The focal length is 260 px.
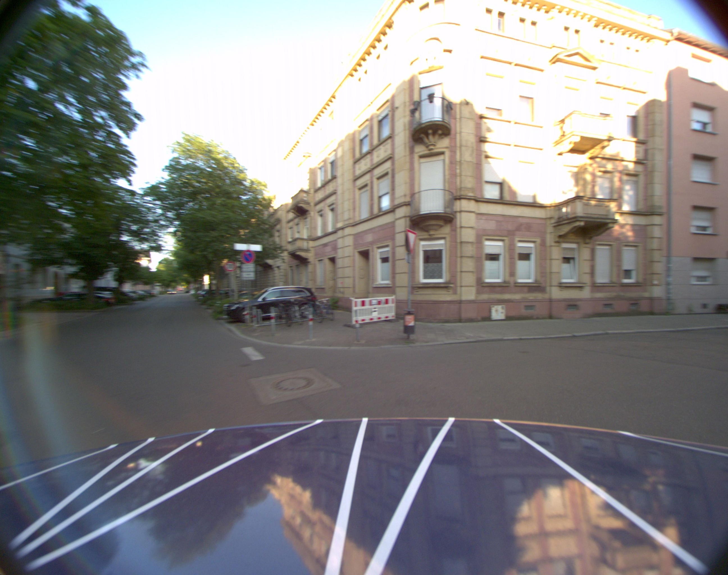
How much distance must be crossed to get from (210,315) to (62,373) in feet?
38.9

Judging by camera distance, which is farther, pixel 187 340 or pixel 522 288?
pixel 522 288

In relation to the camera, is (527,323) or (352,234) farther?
(352,234)

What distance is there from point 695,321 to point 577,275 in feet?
18.5

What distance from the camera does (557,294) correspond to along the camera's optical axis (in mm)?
11534

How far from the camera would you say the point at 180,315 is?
1704cm

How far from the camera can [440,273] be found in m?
10.7

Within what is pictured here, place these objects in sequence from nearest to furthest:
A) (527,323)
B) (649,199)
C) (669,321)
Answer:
(527,323) < (669,321) < (649,199)

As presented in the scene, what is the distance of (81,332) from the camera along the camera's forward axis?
34.8 ft

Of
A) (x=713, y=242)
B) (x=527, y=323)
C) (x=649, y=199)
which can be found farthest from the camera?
(x=713, y=242)

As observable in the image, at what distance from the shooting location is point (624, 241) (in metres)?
12.5

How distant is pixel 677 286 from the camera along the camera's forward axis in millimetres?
13297

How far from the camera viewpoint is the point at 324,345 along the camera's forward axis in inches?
306

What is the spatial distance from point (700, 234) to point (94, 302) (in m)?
39.8

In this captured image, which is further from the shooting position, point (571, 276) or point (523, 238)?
point (571, 276)

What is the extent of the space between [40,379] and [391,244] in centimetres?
1108

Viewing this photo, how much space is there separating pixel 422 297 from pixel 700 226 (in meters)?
16.7

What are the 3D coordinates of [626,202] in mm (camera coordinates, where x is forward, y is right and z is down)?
(12765, 13036, -4361)

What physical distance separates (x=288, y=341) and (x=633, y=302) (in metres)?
16.4

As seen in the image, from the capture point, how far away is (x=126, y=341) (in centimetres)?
857

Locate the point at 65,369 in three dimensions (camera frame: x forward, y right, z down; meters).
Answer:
(5.59, -6.56, 1.72)

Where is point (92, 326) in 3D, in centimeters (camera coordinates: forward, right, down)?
(1228, -1313, 175)

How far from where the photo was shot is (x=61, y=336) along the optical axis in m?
9.67
